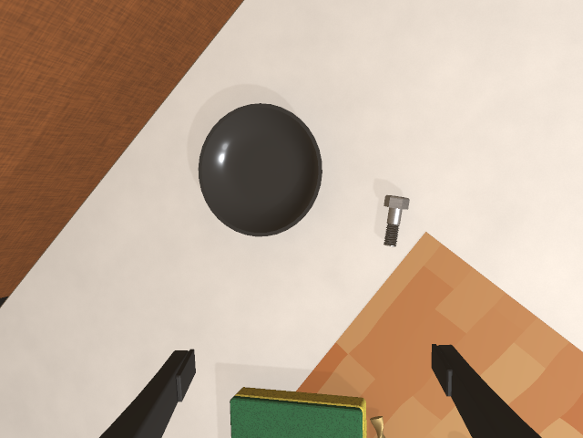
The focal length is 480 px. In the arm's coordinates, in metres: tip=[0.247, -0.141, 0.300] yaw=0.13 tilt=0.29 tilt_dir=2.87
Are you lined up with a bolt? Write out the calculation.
Bolt: at (393, 217)
Spot straight below the gripper: (392, 253)
Offset right in the image ≈ 0.003 m
Offset up in the image ≈ 0.028 m
Image right, in the arm's axes = (cos(yaw), sin(yaw)) = (cos(0.13), sin(0.13)) = (0.992, 0.130)
Image up, in the arm's axes = (-sin(yaw), cos(yaw)) = (-0.130, 0.992)
Move = offset right × image right + offset up × image up = 0.003 × (0.992, 0.130) + 0.028 × (-0.130, 0.992) = (-0.001, 0.028) m
Target = tip + move = (0.247, -0.141) + (-0.001, 0.028) = (0.246, -0.113) m
Length of the move = √((-0.001)² + 0.028²) = 0.028 m
Lined up (within 0.02 m)? 0.028 ≥ 0.02, so no
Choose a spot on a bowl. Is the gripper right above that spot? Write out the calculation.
Bowl: at (260, 170)
Spot straight below the gripper: (392, 253)
Offset right in the image ≈ -0.103 m
Offset up in the image ≈ 0.066 m
Image right, in the arm's axes = (cos(yaw), sin(yaw)) = (cos(0.13), sin(0.13)) = (0.992, 0.130)
Image up, in the arm's axes = (-sin(yaw), cos(yaw)) = (-0.130, 0.992)
Move = offset right × image right + offset up × image up = -0.103 × (0.992, 0.130) + 0.066 × (-0.130, 0.992) = (-0.111, 0.052) m
Target = tip + move = (0.247, -0.141) + (-0.111, 0.052) = (0.136, -0.089) m
Length of the move = √((-0.111)² + 0.052²) = 0.123 m
Lined up (within 0.02 m)? 0.123 ≥ 0.02, so no
